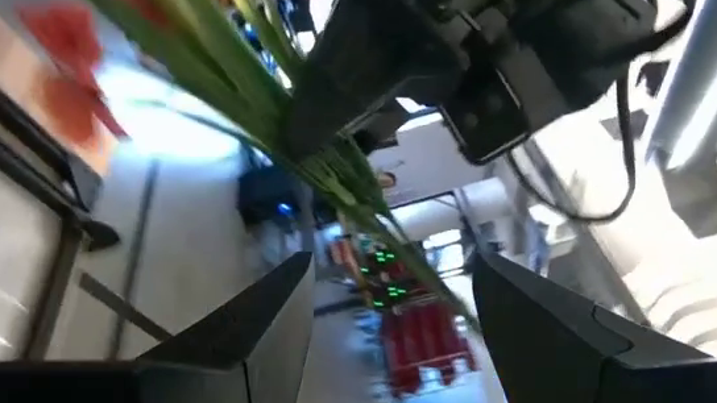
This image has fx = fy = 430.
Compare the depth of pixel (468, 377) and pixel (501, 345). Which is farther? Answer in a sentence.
Of pixel (468, 377) and pixel (501, 345), the one sitting further away is pixel (468, 377).
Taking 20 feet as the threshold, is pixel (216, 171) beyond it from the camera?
no
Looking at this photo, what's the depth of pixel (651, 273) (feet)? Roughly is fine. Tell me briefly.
The camera depth at pixel (651, 273) is 8 feet.
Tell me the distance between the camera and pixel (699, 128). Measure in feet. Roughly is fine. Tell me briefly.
The distance between the lens and pixel (699, 128) is 6 feet.
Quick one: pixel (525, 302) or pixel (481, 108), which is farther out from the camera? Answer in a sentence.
Of pixel (481, 108) and pixel (525, 302), the more remote from the camera is pixel (481, 108).
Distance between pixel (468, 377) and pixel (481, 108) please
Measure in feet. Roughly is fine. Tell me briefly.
The 3D distance between pixel (468, 377) and pixel (481, 108) comes to 14 feet.
